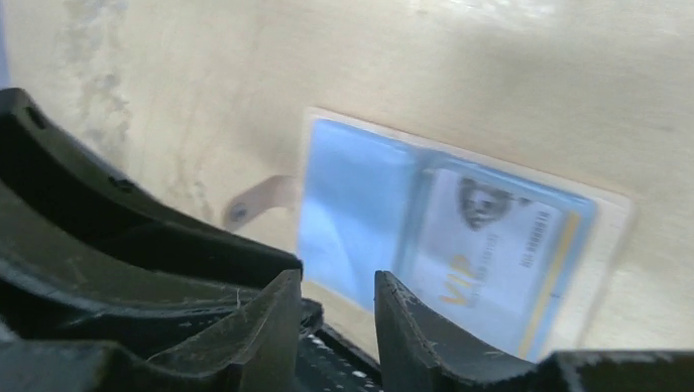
How far back from the lens is the surface at x=255, y=157?
[a] 48.6 cm [b] 27.7 cm
Answer:
b
How far back from the lens is the surface at x=439, y=28?
[a] 6.7 cm [b] 19.1 cm [c] 11.3 cm
Answer:
b
How far back from the lens is the surface at x=452, y=168?
[a] 9.1 cm [b] 19.9 cm
Answer:
b
How far back from the lens is the surface at x=604, y=334?
[a] 8.8 cm [b] 4.4 cm [c] 17.7 cm [d] 2.2 cm
Answer:
c
How far back from the lens is the surface at x=130, y=236?
[a] 23.7 cm [b] 8.7 cm [c] 14.4 cm
Answer:
c
How far back from the lens is the surface at x=562, y=116?
[a] 8.0 cm [b] 1.8 cm [c] 17.0 cm [d] 3.8 cm
Answer:
c
Estimate the camera's range to the surface at x=493, y=280.
[a] 11.1 cm [b] 20.0 cm
Answer:
b
